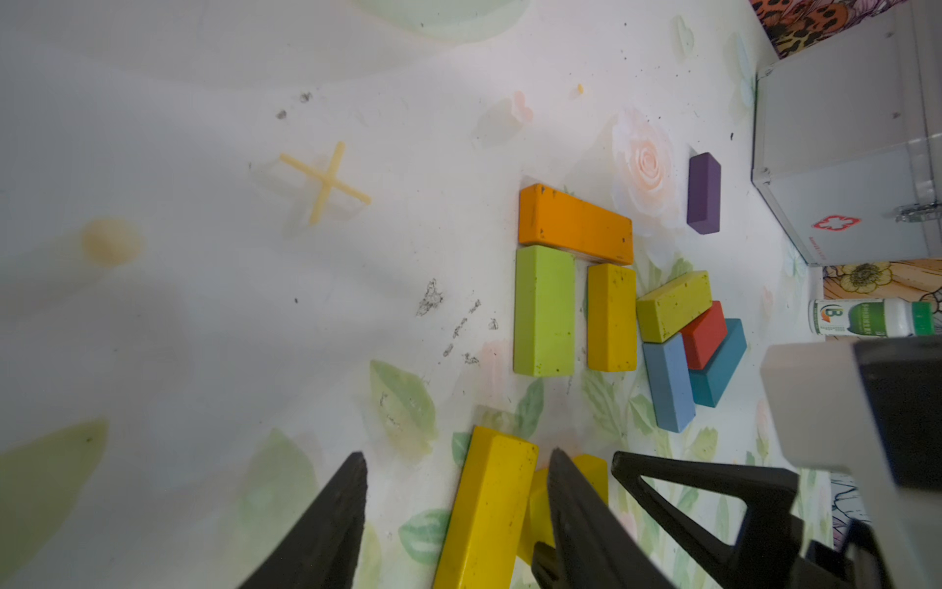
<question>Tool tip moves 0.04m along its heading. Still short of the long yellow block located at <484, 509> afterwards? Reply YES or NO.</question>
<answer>NO.</answer>
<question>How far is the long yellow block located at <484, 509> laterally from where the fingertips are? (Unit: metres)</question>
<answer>0.010m to the right.</answer>
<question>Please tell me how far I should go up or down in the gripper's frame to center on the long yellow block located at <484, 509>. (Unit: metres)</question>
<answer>0.052m down.</answer>
